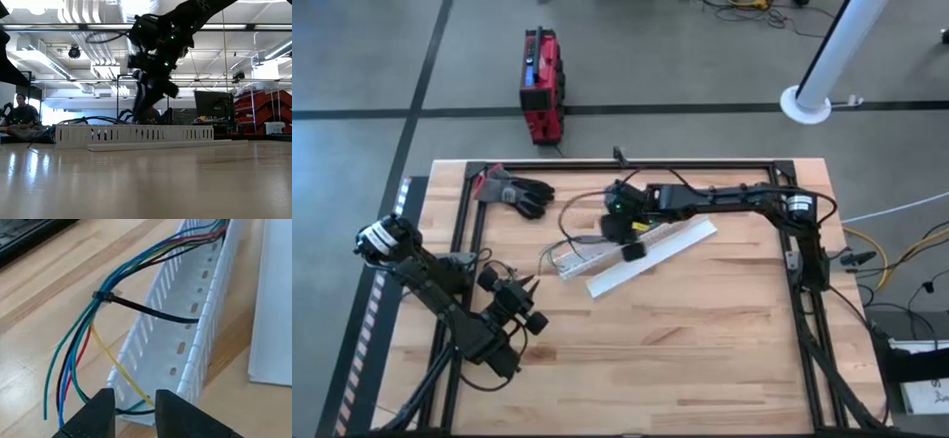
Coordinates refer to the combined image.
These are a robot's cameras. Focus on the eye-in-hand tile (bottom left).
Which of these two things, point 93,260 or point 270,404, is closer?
point 270,404

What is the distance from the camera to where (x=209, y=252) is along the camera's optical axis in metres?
0.37

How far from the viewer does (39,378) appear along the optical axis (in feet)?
0.95

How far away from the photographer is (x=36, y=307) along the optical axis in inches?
14.54

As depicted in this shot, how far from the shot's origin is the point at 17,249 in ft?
1.50

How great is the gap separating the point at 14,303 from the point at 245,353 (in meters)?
0.27

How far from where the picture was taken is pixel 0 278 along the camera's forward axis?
430mm

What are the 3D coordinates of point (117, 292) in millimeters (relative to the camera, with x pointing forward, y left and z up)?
(360, 32, 39)

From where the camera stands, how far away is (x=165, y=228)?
0.43 m

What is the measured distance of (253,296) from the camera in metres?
0.32

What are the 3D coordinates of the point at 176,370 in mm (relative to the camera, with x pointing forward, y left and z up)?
(268, -23, -34)

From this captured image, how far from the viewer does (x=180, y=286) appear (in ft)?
1.12

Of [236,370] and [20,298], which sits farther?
[20,298]

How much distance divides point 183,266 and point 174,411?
0.29m

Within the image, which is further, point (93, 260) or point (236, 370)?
point (93, 260)

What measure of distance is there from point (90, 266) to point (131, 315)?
0.375 feet

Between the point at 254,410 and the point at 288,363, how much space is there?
0.159 ft

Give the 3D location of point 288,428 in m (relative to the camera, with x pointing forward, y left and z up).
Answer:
(0.223, -0.091, -0.065)

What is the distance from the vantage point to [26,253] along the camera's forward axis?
465 millimetres

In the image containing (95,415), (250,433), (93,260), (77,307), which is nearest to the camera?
(95,415)

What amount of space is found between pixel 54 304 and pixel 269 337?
0.732 ft

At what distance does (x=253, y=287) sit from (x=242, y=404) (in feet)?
0.42

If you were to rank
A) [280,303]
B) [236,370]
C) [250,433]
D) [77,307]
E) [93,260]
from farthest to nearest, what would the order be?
[93,260] > [77,307] > [280,303] > [236,370] > [250,433]
